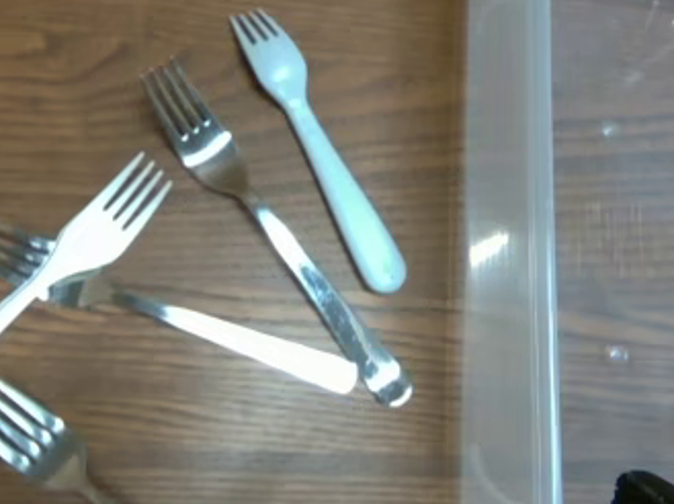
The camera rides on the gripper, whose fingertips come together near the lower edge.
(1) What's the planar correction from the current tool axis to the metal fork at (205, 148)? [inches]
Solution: left: 1.5 inches; down: 0.8 inches
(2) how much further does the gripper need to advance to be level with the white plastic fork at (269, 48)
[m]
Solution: 0.269 meters
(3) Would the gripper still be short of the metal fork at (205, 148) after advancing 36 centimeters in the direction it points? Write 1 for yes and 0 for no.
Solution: 0
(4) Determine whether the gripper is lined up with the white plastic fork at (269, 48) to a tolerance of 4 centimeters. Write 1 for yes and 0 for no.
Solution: 1
